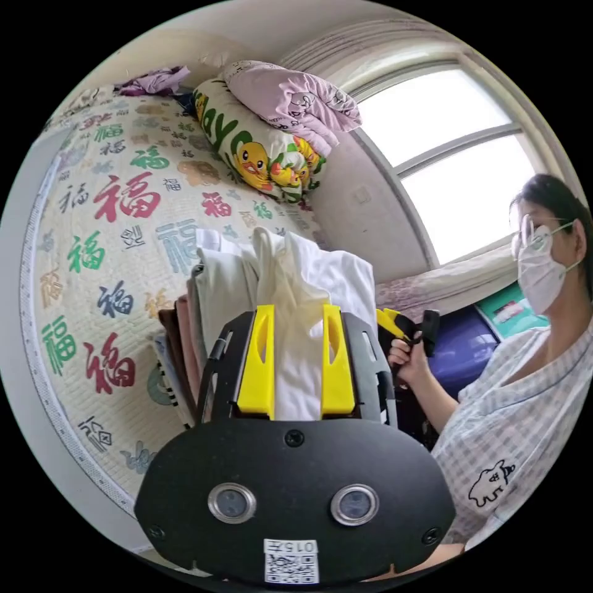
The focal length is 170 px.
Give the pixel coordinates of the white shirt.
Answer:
[296,290]

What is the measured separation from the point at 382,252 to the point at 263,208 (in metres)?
0.685

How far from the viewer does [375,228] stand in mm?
885

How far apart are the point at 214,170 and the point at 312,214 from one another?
673 mm

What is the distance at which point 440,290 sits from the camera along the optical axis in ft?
2.091

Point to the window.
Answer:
(451,154)

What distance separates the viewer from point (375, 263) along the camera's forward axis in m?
0.951

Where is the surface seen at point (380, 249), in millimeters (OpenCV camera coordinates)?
(475, -301, 910)

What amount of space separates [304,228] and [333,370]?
3.088 ft

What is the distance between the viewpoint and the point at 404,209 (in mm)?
812

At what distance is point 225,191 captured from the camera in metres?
0.548

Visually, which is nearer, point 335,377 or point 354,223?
point 335,377

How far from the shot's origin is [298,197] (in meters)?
0.834

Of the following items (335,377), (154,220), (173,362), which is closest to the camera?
(335,377)

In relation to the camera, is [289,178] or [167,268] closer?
[167,268]

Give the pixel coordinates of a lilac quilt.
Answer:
(290,99)

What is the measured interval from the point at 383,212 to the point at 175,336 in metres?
1.061

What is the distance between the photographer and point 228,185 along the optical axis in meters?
0.572

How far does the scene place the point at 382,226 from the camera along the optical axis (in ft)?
2.814

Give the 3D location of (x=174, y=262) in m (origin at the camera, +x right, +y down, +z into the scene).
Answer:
(-0.295, -0.094, 0.346)

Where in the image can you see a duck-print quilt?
(259, 148)
